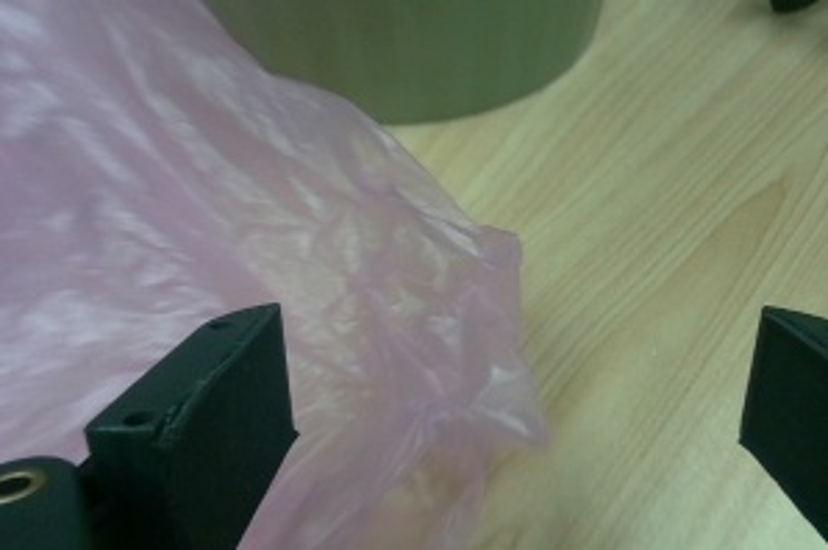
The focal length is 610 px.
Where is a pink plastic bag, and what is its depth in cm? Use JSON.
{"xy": [137, 187], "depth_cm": 20.0}
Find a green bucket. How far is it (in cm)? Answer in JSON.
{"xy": [426, 59], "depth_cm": 20.0}
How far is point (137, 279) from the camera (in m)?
0.180
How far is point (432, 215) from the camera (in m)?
0.191
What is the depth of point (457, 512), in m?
0.143
